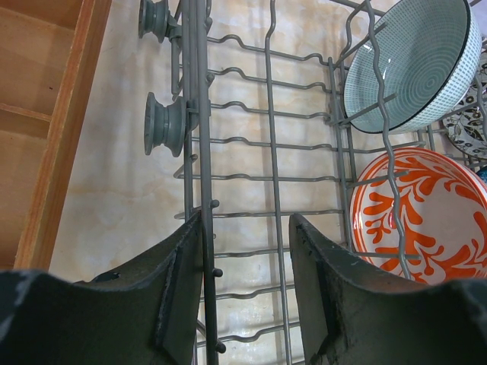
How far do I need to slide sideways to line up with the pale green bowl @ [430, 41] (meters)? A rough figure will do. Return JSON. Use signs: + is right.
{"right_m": 0.14}
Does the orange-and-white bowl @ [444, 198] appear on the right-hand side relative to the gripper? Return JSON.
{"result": true}
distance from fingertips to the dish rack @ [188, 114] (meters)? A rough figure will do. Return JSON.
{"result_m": 0.06}
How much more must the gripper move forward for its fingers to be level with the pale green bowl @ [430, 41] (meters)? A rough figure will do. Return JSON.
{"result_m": 0.15}
